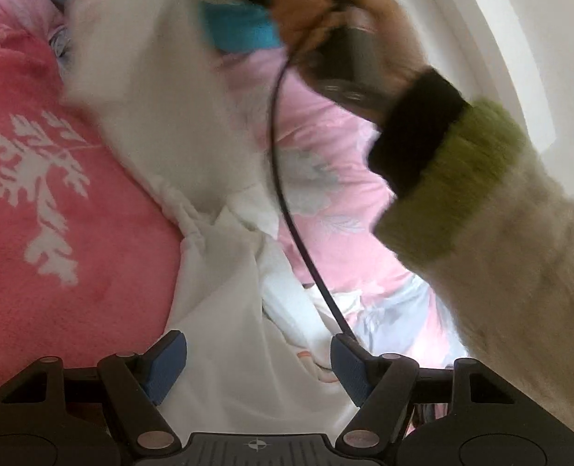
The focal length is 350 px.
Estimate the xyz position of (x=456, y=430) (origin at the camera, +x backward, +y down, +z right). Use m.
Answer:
(-0.061, 0.042, 0.038)

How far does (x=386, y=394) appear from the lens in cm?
7.9

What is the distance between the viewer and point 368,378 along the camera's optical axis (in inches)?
4.07

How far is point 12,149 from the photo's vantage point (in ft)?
0.457

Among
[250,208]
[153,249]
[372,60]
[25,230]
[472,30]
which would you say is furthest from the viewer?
[472,30]

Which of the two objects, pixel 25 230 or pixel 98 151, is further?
pixel 98 151

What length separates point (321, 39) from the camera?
191 millimetres

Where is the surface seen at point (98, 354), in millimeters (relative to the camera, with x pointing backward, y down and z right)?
(-115, 46, -72)

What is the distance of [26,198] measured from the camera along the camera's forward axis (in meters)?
0.130

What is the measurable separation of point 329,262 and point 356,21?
13.13 inches

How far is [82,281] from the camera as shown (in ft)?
0.440

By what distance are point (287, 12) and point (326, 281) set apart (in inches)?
14.46

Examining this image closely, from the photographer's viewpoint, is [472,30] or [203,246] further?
[472,30]

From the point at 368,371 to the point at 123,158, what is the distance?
272mm

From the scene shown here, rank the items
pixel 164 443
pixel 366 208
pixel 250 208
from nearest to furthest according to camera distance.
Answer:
1. pixel 164 443
2. pixel 250 208
3. pixel 366 208

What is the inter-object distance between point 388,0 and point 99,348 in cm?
25.2

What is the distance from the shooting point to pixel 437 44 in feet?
7.941

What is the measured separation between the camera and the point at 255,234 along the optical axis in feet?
1.146

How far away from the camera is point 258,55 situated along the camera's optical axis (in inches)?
13.87

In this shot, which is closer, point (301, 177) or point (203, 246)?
point (203, 246)

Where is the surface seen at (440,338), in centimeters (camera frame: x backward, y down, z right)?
(-69.9, 22.6, 34.6)

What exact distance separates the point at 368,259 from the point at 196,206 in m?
0.259

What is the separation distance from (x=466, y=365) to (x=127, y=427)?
0.309ft
